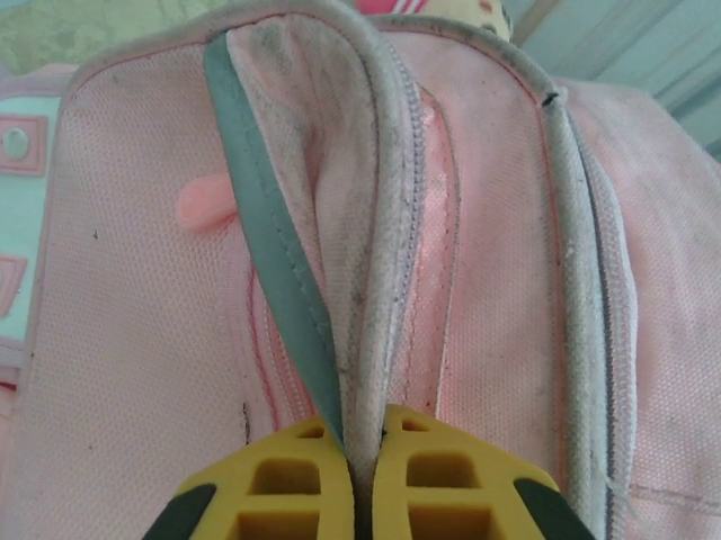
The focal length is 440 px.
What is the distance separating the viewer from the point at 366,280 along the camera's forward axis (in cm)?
7.7

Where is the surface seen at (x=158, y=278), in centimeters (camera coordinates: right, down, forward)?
(-5.7, 0.2, 12.5)

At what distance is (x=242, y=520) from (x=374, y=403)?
0.03 meters

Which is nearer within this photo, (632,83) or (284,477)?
(284,477)

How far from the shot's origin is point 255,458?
69 mm

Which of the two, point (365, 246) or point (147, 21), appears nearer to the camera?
point (365, 246)

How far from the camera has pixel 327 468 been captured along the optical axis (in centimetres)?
6.7

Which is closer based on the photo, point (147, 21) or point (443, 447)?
point (443, 447)

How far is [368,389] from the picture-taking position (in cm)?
7.3

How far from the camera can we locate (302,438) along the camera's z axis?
0.08 metres

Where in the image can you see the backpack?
(507, 236)

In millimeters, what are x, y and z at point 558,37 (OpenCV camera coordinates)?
(279, -322, 605)

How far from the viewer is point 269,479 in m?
0.07

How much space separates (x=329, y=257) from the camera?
0.09m

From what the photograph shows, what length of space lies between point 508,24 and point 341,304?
1.612 feet

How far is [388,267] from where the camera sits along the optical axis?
0.08 metres

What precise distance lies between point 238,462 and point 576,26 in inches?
27.51

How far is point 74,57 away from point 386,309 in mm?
400
